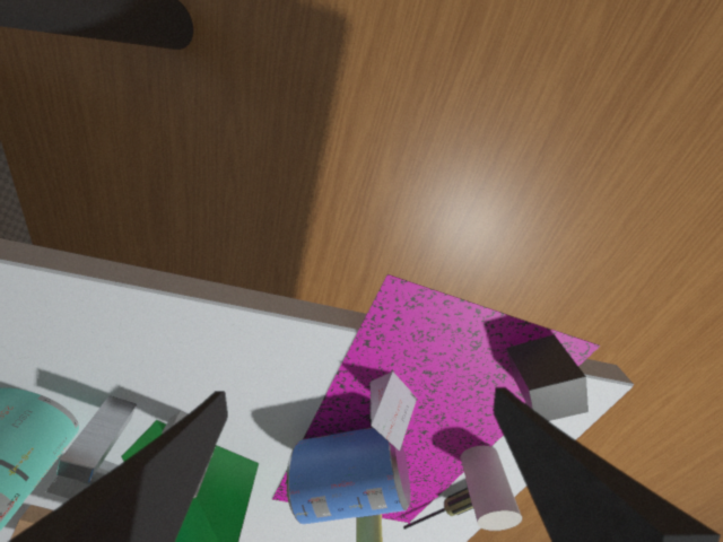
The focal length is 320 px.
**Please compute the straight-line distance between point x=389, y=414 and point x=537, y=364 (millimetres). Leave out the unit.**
134

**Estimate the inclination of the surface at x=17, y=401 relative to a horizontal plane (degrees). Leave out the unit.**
90

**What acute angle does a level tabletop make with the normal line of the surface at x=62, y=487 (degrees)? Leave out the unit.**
90

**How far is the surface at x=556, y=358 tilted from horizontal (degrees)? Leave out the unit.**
90

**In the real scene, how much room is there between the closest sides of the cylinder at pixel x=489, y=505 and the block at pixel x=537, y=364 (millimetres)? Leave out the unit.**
113

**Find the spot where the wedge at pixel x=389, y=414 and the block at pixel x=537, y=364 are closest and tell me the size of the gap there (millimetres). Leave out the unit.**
95

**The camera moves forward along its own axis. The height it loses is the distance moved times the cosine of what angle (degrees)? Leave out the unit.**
32

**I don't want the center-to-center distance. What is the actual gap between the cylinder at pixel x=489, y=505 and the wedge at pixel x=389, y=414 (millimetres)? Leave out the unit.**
115

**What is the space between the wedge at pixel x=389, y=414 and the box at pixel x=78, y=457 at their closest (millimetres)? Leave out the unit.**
240

